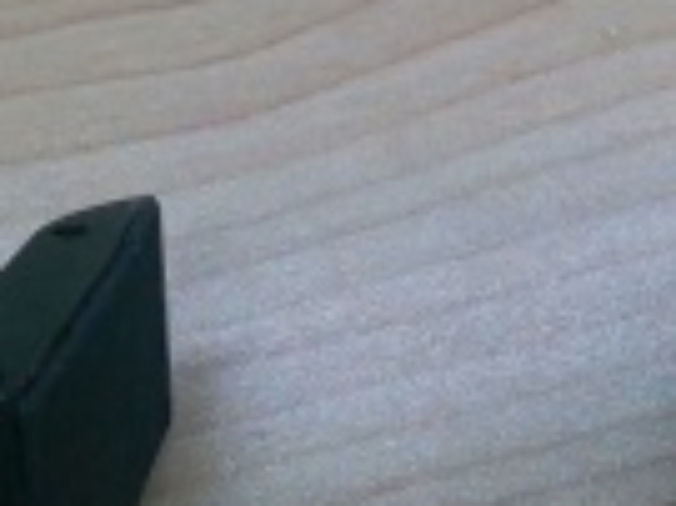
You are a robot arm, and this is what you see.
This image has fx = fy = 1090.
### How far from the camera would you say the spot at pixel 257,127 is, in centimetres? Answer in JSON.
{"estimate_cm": 12.8}

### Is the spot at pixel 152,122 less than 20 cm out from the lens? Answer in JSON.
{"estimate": true}

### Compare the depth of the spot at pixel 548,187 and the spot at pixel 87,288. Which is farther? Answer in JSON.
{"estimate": "spot at pixel 548,187"}

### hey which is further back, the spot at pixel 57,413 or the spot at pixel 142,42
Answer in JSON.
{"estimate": "spot at pixel 142,42"}

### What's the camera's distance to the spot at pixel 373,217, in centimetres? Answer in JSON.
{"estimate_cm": 12.2}

